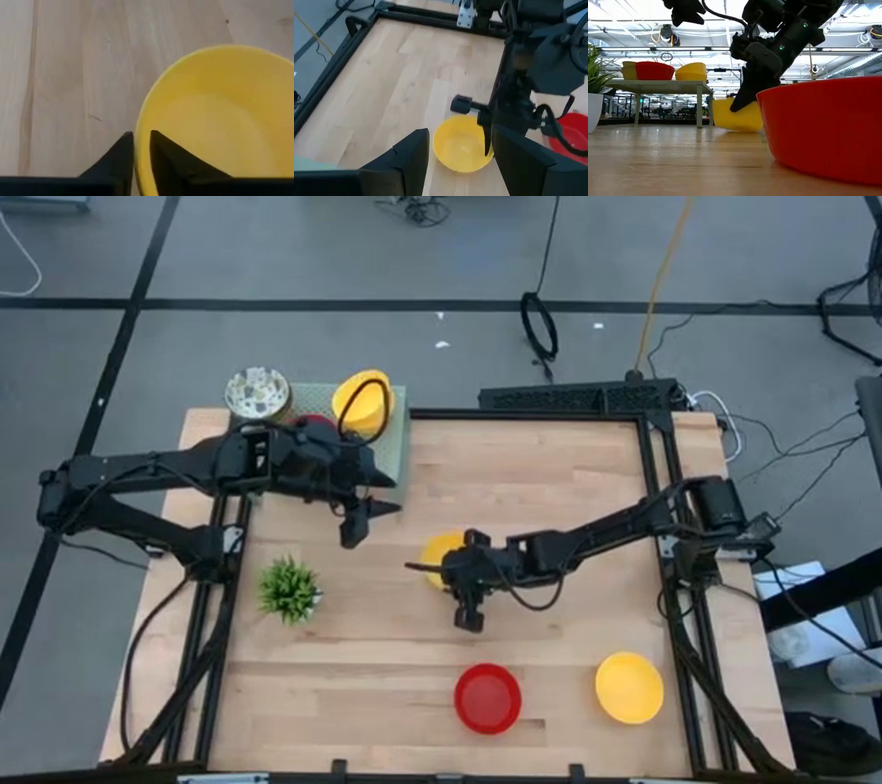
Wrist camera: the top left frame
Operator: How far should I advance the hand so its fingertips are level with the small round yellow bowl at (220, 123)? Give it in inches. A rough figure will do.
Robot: 1 in
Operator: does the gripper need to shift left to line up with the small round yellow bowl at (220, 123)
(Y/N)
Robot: N
